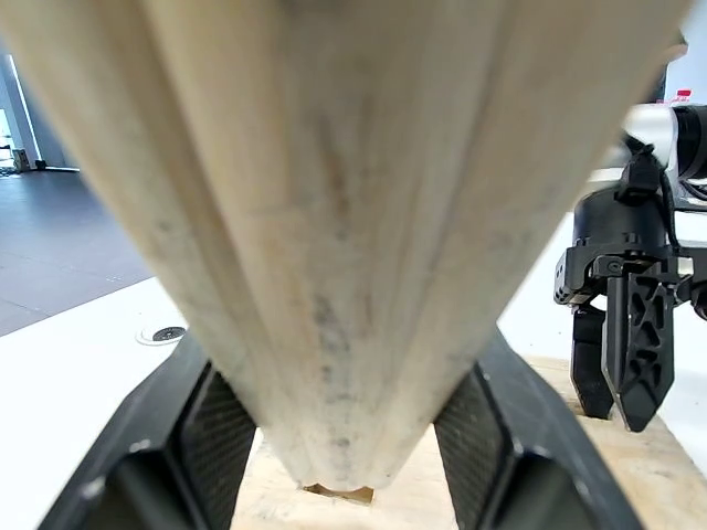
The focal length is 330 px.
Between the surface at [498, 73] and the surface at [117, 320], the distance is 422 mm.
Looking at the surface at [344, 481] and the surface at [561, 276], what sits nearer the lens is the surface at [344, 481].
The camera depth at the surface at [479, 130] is 33 mm.
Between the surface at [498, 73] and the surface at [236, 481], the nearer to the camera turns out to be the surface at [498, 73].
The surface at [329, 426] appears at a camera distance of 69 mm.
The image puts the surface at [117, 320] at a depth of 355 mm.
